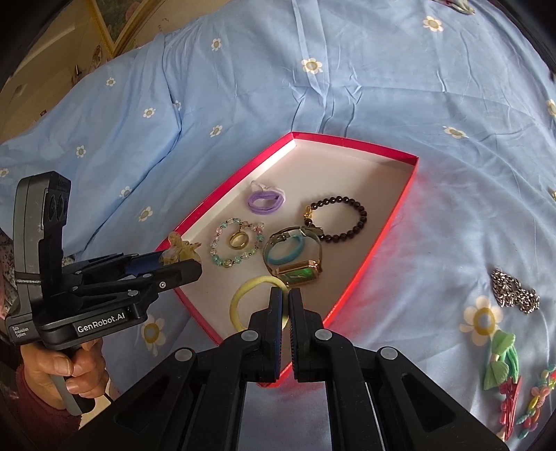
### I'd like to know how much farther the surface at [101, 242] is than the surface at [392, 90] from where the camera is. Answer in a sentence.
The additional distance from the camera to the surface at [101, 242], beyond the surface at [392, 90], is 11.9 cm.

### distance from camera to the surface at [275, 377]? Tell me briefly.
The surface at [275, 377] sits 6.5 cm from the camera.

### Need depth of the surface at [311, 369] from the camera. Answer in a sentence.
Measured from the camera, the surface at [311, 369] is 6.5 cm away.

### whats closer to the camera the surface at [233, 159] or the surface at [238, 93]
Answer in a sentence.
In the comparison between the surface at [233, 159] and the surface at [238, 93], the closer to the camera is the surface at [233, 159].

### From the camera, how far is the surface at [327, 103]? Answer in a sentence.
The range from the camera to the surface at [327, 103] is 39.2 cm.

